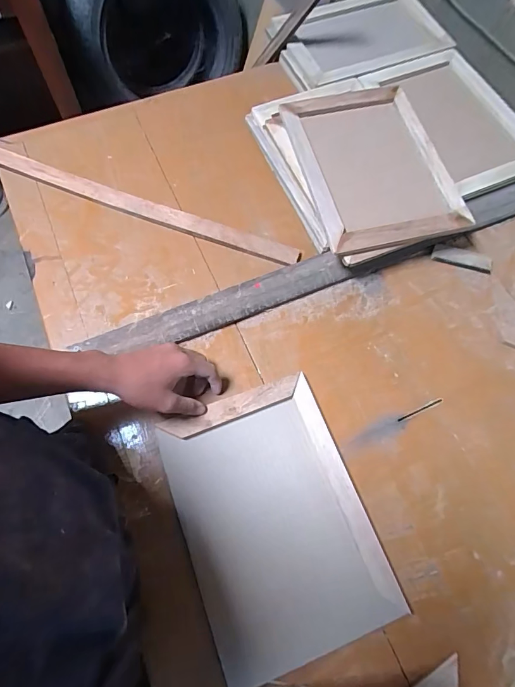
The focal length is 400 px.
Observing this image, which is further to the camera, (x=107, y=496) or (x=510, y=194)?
(x=510, y=194)

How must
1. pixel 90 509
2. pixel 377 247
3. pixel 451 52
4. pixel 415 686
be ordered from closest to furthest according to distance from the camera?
pixel 90 509, pixel 415 686, pixel 377 247, pixel 451 52

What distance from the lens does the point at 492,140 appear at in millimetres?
719

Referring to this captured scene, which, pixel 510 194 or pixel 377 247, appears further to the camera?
pixel 510 194

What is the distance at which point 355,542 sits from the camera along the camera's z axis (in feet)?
1.538

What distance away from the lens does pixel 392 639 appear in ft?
1.448

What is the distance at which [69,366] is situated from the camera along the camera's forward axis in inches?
15.71

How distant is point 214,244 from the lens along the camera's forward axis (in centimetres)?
61.8

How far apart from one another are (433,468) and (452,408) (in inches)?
3.36

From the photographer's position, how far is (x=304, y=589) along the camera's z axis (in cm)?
45.5

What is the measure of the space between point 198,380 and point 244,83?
567 millimetres

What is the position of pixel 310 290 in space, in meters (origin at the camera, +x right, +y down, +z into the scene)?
(0.076, -0.078, 0.590)

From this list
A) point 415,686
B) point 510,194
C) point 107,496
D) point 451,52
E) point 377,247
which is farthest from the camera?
point 451,52

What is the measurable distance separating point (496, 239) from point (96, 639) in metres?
0.711

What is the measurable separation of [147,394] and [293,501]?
0.717 ft

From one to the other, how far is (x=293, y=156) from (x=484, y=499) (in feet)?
1.750

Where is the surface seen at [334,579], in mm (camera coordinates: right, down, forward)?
(86, 268, 458)

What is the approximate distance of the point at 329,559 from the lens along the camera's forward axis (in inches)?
18.31

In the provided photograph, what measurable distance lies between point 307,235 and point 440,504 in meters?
0.415

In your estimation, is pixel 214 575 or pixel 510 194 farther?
pixel 510 194

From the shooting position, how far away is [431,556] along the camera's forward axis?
472 millimetres

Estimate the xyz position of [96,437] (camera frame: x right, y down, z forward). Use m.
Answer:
(-0.204, 0.119, 0.497)

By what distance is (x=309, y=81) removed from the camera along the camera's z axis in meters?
0.745
